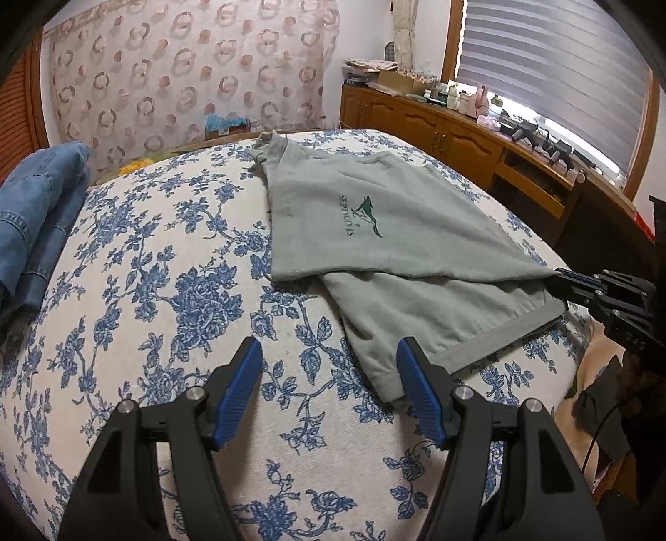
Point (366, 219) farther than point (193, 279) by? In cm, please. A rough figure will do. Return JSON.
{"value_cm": 3}
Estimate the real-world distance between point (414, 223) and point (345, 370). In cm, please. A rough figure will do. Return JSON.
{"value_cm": 12}
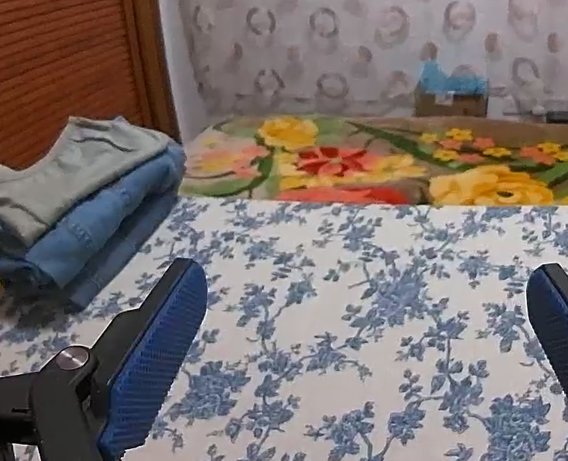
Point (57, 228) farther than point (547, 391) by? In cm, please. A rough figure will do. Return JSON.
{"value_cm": 14}
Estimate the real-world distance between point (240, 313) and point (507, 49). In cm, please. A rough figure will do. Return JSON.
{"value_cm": 196}
